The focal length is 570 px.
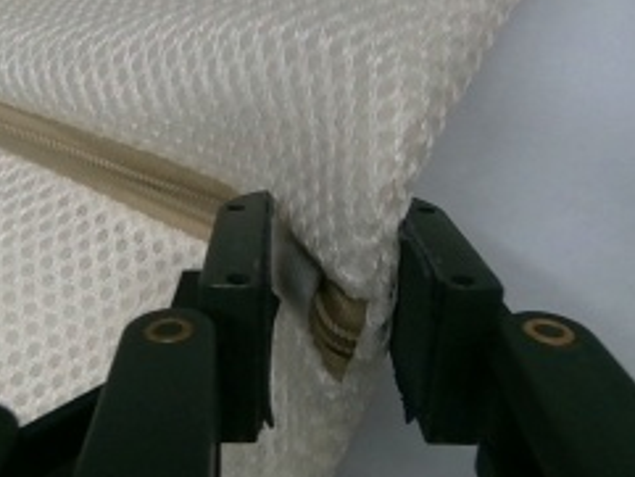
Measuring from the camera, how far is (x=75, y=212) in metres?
0.13

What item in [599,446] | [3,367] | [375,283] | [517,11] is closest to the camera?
[599,446]

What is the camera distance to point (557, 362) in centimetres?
6.5

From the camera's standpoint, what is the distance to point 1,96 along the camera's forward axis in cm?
14.0

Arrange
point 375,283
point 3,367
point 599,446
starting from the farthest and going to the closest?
point 3,367, point 375,283, point 599,446

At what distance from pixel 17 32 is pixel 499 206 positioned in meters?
0.12

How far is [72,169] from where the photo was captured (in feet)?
0.45

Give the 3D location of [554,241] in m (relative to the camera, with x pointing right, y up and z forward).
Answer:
(0.051, 0.000, 0.129)

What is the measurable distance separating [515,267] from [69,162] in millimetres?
107

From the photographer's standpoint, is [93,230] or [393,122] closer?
[393,122]

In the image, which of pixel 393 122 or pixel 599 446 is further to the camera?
pixel 393 122

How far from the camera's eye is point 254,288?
7.3 centimetres

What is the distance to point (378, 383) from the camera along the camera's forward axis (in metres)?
0.10

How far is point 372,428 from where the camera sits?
10.2 centimetres

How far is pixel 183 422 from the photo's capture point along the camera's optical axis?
0.181ft

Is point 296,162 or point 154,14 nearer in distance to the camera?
point 296,162

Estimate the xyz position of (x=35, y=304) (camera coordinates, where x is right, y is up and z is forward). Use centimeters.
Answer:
(-6.2, -1.4, 12.2)

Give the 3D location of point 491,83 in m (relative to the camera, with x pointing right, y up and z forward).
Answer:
(0.041, 0.037, 0.139)

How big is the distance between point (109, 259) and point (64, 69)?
0.149 ft

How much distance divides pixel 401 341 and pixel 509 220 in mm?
53

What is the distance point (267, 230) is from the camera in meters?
0.09

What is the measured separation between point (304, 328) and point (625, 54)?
102 mm

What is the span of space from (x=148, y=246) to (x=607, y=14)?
0.12m
